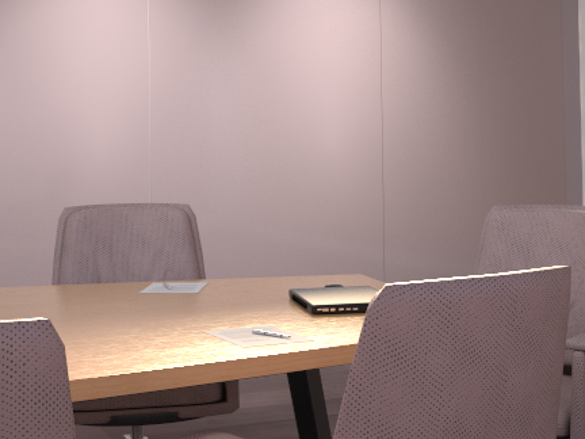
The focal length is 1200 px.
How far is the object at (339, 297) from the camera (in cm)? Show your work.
Opposite edges: (289, 294), (378, 290)
True span ≈ 23.2 cm
Apparent span = √((378 - 289)² + (294 - 290)²) = 89 px
Distance = focal length · true span / apparent span = 1200 · 23.2 / 89 = 312.8 cm
